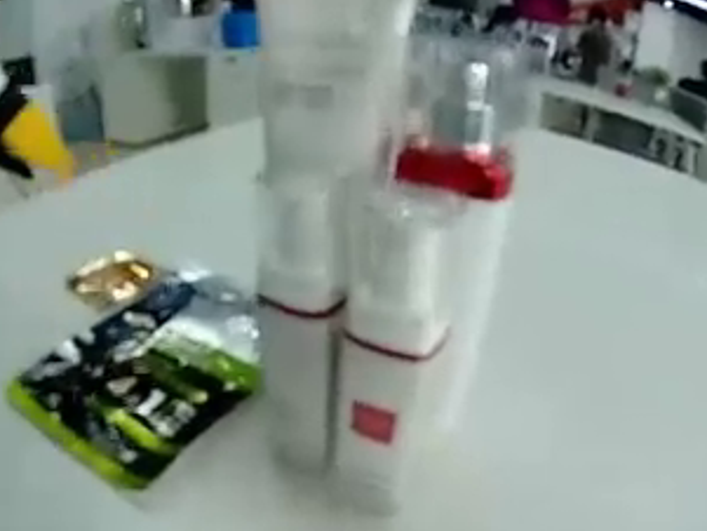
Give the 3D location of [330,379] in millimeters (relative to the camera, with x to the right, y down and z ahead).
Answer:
(-8, 38, 164)

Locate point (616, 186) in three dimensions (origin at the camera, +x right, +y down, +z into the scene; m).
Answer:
(0.380, -0.124, 0.639)

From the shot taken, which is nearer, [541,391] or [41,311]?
[541,391]

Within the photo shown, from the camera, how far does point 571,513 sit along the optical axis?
177 mm

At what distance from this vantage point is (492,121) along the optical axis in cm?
14.6

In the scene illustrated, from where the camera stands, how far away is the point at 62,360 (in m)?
0.237

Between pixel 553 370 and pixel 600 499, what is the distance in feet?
0.303

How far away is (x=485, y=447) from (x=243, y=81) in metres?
2.970

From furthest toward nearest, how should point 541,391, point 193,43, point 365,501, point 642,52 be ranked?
point 642,52 → point 193,43 → point 541,391 → point 365,501

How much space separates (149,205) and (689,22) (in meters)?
5.476

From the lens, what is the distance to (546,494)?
0.187m

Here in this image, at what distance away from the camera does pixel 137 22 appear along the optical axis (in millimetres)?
3662

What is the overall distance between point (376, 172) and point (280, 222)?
35 millimetres

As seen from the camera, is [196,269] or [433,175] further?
[196,269]

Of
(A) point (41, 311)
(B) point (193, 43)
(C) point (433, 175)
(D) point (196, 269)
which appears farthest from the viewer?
(B) point (193, 43)

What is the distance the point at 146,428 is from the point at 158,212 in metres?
0.283

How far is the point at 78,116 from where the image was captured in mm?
3524

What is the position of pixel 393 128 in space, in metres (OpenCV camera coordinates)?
(0.013, -0.045, 0.156)

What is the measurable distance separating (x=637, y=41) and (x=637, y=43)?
2.6cm

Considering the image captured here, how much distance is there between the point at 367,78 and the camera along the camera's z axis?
0.490 feet

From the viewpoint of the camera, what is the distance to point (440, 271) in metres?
0.137

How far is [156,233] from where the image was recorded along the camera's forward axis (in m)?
0.396

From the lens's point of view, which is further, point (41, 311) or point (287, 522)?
point (41, 311)
